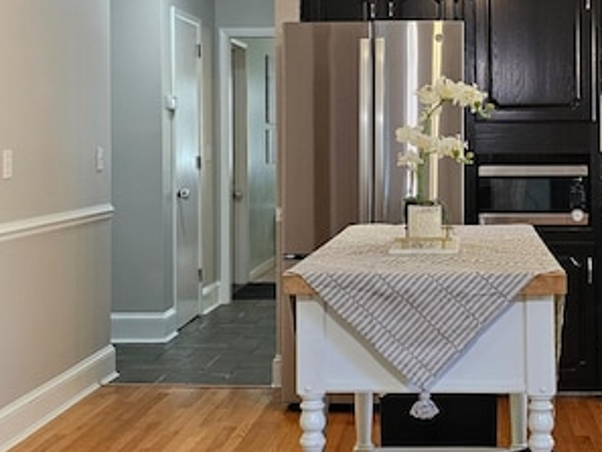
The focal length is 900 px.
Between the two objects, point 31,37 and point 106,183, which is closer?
point 31,37

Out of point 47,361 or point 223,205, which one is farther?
point 223,205

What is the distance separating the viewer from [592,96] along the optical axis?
13.7 feet

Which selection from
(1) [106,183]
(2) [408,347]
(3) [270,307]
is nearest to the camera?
(2) [408,347]

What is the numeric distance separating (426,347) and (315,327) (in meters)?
0.28

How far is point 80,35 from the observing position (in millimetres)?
4555

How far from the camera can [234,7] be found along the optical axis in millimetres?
6893

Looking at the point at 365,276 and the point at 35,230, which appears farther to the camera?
the point at 35,230

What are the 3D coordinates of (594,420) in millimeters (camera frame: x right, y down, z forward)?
(1308, 867, 3988)

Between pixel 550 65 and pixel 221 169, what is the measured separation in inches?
133

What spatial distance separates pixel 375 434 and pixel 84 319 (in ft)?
5.52

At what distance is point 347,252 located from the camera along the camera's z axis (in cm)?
250

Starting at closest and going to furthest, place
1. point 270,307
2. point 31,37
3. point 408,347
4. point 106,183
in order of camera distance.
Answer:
1. point 408,347
2. point 31,37
3. point 106,183
4. point 270,307

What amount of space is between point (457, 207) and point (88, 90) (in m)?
1.98

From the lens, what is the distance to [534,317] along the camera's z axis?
209 cm

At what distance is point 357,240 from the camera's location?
2789 millimetres

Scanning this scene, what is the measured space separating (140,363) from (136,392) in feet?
2.03

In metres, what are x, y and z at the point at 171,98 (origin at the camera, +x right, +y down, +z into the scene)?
(-0.83, -0.83, 5.87)

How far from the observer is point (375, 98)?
4.11m

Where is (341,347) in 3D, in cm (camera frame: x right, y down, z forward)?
(10, 29, 219)

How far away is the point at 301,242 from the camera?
14.1 feet

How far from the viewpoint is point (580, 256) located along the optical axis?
419cm

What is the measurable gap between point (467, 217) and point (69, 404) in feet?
6.87
